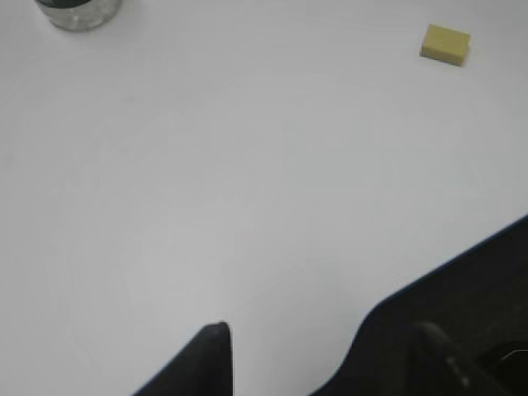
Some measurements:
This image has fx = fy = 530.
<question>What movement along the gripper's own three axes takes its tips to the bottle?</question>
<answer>Estimate: 16.5 cm left, 7.9 cm up and 29.8 cm forward.</answer>
